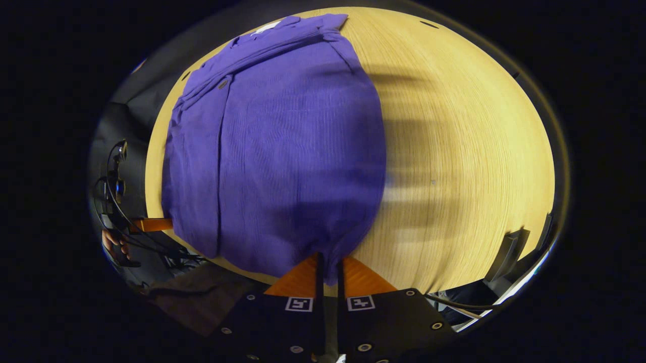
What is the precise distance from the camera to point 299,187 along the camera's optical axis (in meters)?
0.131

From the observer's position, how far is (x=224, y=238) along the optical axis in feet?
0.514

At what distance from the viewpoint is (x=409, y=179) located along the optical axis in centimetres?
11.4

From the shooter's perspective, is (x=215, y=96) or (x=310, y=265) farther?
(x=215, y=96)

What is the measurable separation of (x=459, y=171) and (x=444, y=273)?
11.5 centimetres

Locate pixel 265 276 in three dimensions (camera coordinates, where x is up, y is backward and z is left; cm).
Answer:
(-12.0, -15.3, 6.9)

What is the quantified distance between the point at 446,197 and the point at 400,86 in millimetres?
123

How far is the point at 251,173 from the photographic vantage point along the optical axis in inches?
5.61

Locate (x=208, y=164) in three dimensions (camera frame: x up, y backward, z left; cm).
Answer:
(3.1, -15.8, 14.1)

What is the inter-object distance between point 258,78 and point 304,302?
24.3 cm

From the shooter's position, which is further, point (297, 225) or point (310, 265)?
point (297, 225)

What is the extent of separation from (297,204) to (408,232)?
3.78 inches

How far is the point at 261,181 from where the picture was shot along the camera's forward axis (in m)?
0.139

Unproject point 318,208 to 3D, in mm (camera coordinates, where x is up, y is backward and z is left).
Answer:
(-20, -127, 5)

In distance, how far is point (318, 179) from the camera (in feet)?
0.415

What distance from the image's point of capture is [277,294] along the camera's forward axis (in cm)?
7.0

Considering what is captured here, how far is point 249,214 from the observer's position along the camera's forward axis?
0.145 metres

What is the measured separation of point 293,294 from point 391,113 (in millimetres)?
168

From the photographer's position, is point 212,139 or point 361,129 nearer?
point 361,129

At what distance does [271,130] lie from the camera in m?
0.136

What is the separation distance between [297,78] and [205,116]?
14.9 cm
